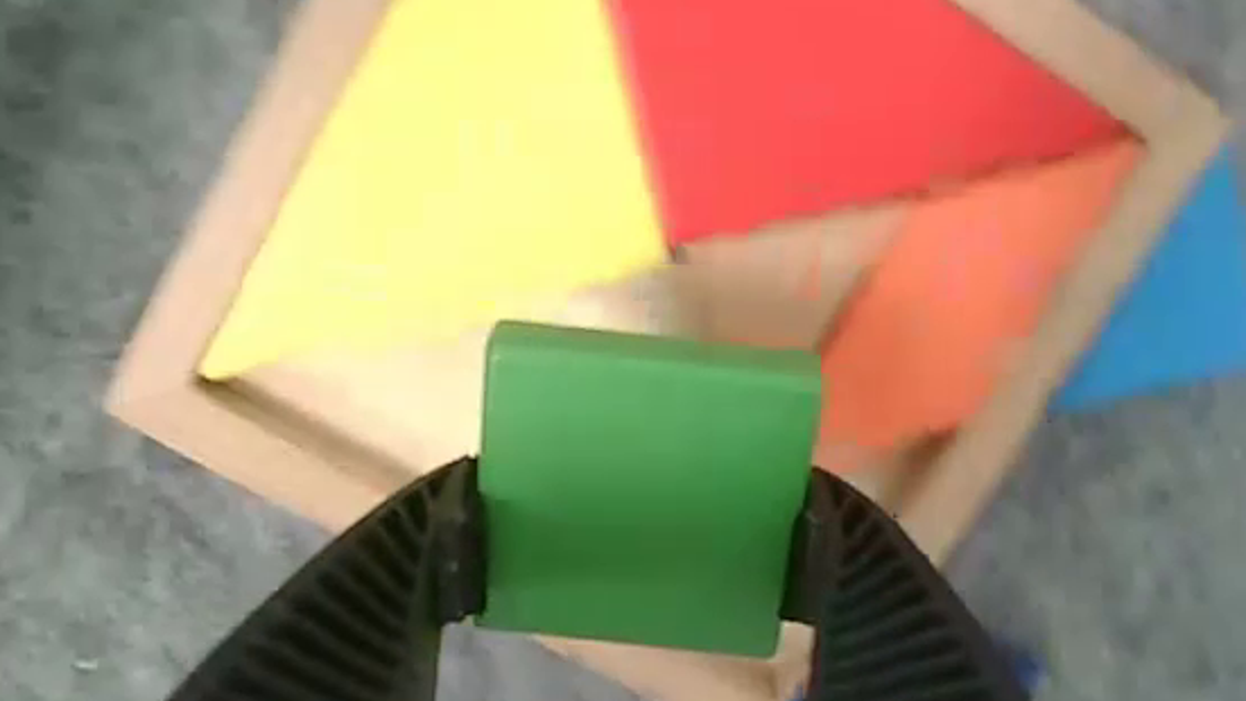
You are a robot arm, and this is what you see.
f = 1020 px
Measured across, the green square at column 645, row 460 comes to 4 cm.
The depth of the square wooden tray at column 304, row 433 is 15 cm.
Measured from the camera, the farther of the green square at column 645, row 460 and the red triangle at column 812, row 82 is the red triangle.
